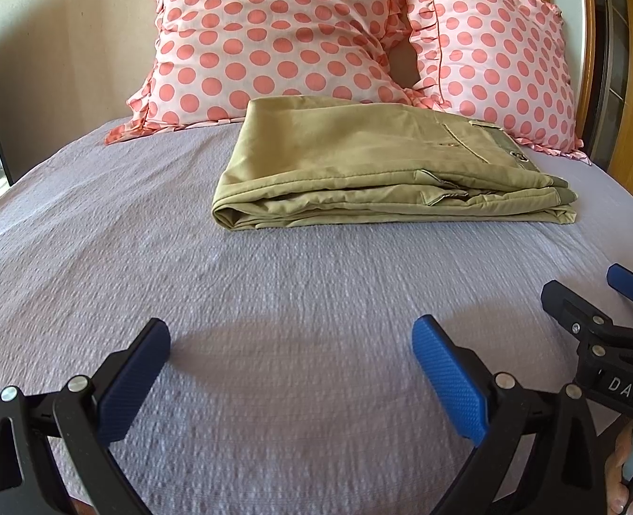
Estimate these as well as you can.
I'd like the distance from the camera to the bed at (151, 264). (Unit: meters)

about 0.142m

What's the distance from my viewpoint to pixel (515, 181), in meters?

about 0.182m

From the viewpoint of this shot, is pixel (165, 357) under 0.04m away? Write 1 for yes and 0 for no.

0

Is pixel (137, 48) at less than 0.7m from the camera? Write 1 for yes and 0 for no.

1

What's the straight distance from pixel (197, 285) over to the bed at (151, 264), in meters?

about 0.035m

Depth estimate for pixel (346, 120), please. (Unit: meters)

about 0.265m

